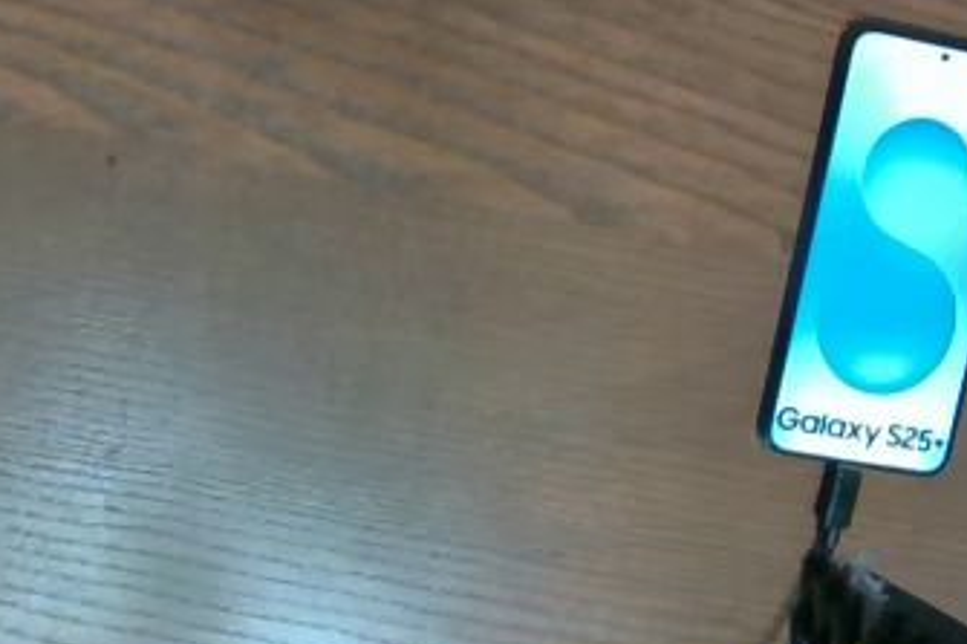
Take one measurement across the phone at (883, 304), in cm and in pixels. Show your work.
True size ≈ 15.7 cm
Opposite edges: (849, 459), (943, 36)
Size in pixels = √((943 - 849)² + (459 - 36)²) = 433 px
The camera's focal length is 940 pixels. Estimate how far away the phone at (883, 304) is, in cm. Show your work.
Depth = focal length · true size / size in pixels = 940 · 15.7 / 433 = 34.1 cm
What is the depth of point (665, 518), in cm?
34.8
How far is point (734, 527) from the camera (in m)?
0.352
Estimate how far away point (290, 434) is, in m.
0.328
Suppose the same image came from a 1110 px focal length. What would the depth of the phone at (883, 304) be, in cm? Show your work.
Depth = focal length · true size / size in pixels = 1110 · 15.7 / 433 = 40.2 cm
